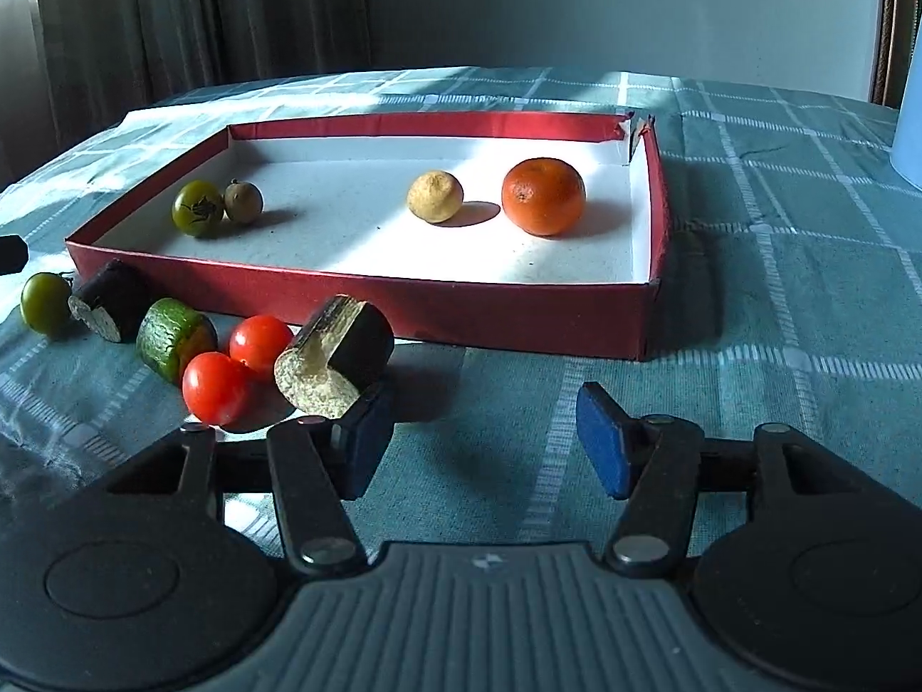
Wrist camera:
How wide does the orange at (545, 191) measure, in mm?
42 millimetres
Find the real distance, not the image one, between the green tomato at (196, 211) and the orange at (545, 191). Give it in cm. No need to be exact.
20 centimetres
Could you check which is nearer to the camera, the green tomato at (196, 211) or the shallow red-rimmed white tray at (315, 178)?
the green tomato
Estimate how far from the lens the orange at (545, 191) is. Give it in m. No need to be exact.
0.26 metres
